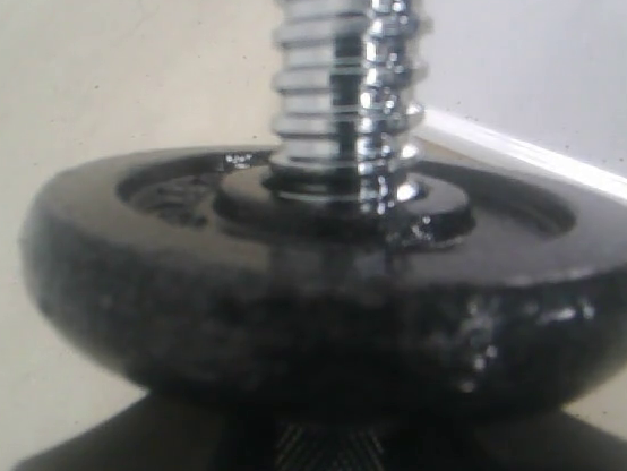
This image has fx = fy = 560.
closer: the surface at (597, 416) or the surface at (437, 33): surface at (597, 416)
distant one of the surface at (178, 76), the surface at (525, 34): surface at (178, 76)
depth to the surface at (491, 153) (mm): 257
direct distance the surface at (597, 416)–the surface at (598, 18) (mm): 183
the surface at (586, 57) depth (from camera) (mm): 259
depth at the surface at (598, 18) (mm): 264
